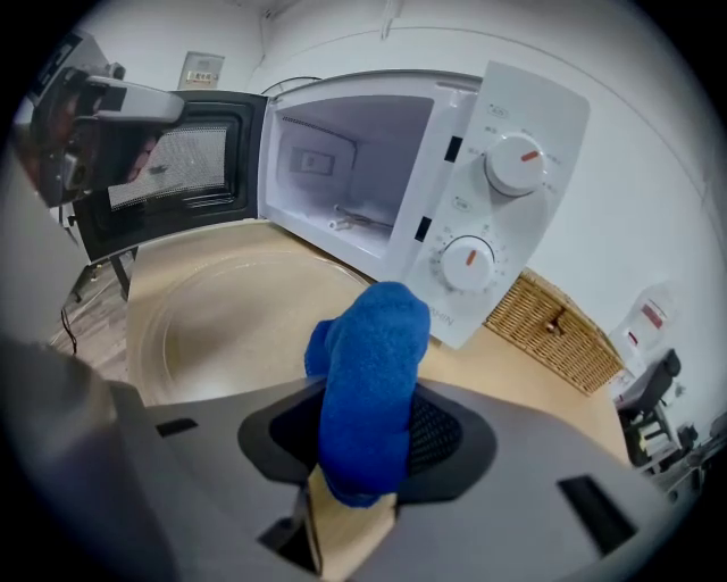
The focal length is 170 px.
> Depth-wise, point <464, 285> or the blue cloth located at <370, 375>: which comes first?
blue cloth located at <370, 375>
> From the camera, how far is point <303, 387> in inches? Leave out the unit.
3.0
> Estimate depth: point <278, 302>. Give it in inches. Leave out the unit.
6.8
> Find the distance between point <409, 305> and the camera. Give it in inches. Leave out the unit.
3.6
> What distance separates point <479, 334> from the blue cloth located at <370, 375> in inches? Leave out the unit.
8.0
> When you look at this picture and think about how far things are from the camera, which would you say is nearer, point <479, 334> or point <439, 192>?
point <439, 192>
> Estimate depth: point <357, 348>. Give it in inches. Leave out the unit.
3.1
